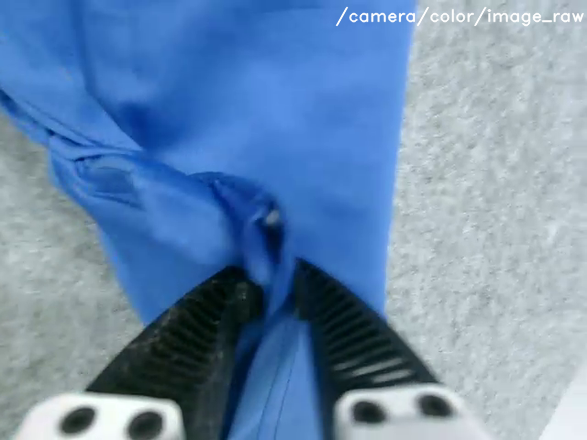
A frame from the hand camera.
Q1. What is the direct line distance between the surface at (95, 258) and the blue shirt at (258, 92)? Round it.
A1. 0.09 m.

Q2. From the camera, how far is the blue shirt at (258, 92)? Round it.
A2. 0.15 m.

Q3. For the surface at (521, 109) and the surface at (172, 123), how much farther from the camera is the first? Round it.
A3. 0.07 m.

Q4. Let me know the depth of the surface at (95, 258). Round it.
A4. 0.16 m.

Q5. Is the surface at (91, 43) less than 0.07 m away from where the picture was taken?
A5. No.

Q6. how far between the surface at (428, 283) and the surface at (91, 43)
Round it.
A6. 0.20 m.

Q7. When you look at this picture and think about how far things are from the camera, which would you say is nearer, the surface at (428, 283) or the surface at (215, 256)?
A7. The surface at (215, 256).

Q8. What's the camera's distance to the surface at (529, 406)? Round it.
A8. 0.34 m.

